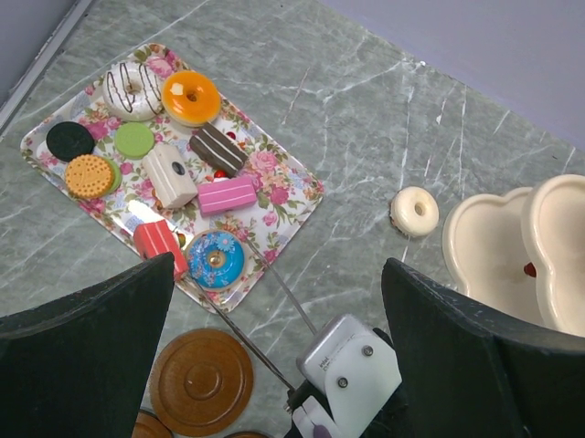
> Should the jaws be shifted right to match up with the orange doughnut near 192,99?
nope
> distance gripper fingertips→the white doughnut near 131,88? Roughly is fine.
362 mm
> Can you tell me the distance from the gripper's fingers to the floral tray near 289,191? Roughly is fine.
322 mm
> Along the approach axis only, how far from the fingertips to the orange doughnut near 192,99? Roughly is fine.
312 mm
